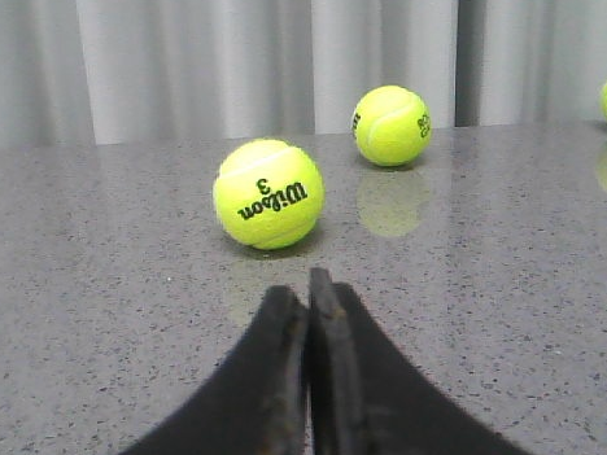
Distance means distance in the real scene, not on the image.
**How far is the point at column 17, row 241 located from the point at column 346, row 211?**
22.6 cm

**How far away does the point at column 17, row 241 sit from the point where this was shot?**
43.5 cm

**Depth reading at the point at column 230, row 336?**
31.1 cm

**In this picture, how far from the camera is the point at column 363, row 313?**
10.8 cm

